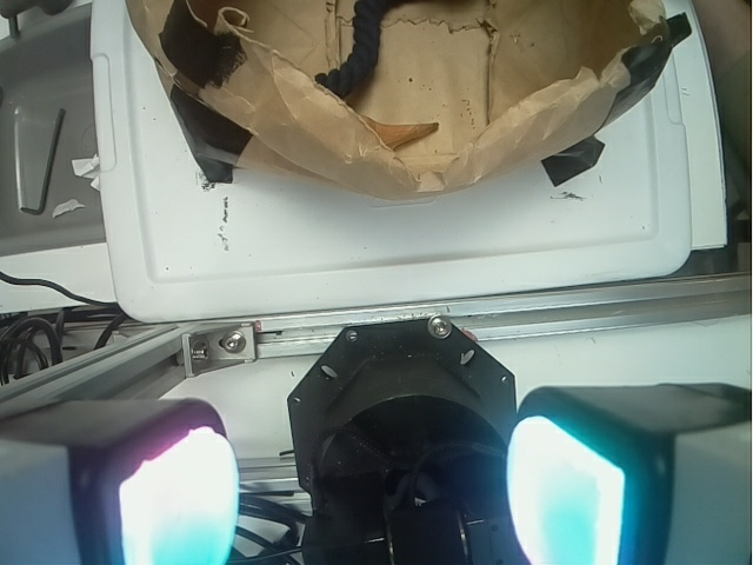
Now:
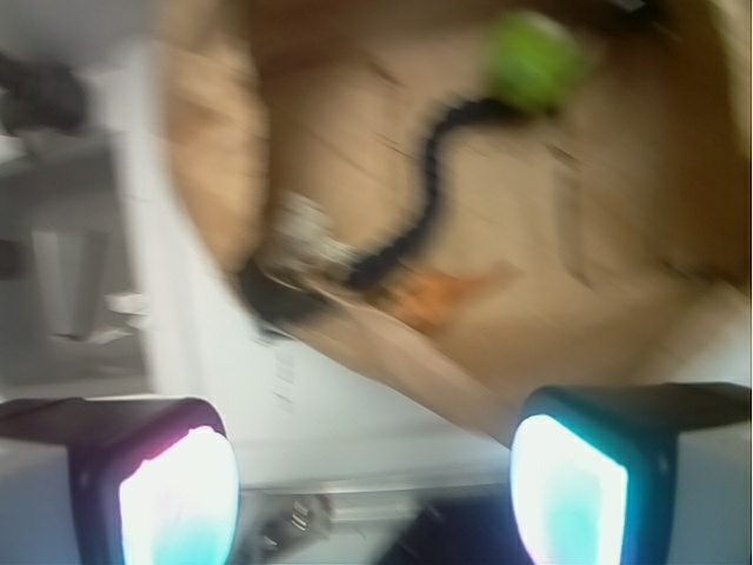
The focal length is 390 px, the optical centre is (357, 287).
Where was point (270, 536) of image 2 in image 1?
[202, 360]
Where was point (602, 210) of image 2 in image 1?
[517, 77]
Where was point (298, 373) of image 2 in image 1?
[235, 214]
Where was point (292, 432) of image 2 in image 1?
[227, 267]
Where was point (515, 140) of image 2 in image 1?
[442, 12]
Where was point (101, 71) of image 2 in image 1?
out of view
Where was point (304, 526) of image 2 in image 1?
[234, 352]
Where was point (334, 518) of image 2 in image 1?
[262, 344]
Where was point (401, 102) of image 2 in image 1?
out of view
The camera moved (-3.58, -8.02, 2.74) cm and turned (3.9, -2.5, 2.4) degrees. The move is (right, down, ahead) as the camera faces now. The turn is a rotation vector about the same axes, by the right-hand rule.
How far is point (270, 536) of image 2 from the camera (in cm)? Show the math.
Match in image 1: (202, 360)
Lens distortion: too large to triangulate
Estimated depth: about 22.7 cm
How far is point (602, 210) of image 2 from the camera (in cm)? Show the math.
Match in image 1: (517, 77)
Lens distortion: too large to triangulate
Estimated depth: about 22.6 cm
